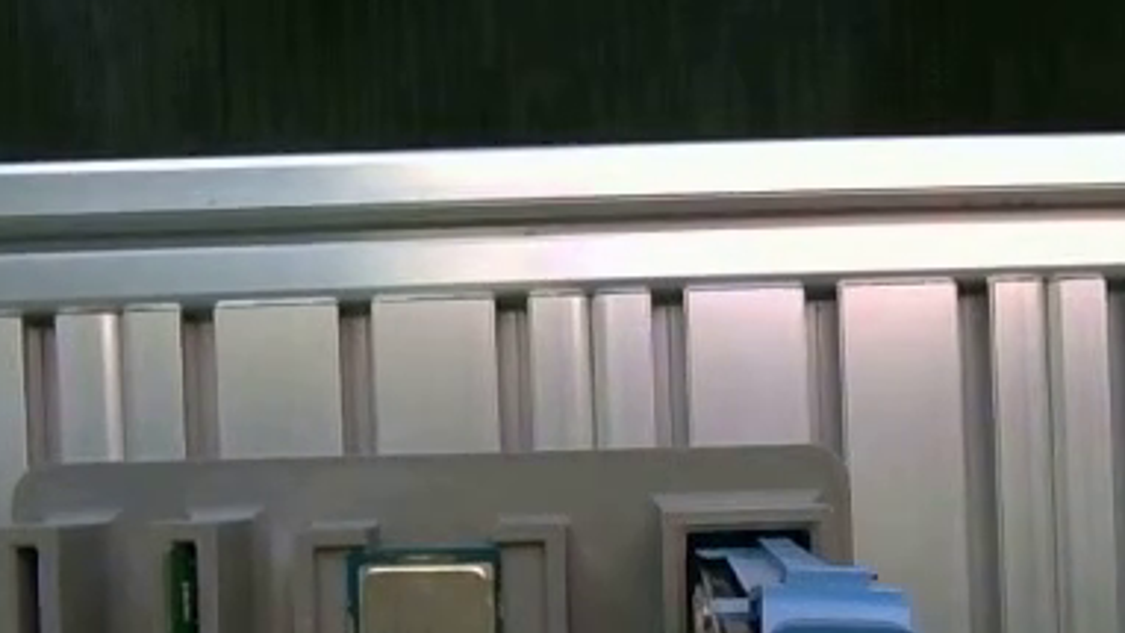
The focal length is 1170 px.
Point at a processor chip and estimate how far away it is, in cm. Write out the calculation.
Location: (425, 605)
Edge pixels: (354, 628), (499, 628)
Apparent size = 499 − 354 = 145 px
Actual size ≈ 3.4 cm
Depth = focal length × actual size / apparent size = 1170 × 3.4 / 145 = 27.4 cm
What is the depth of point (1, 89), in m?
1.06
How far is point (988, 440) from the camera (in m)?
0.30
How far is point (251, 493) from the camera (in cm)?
28.4
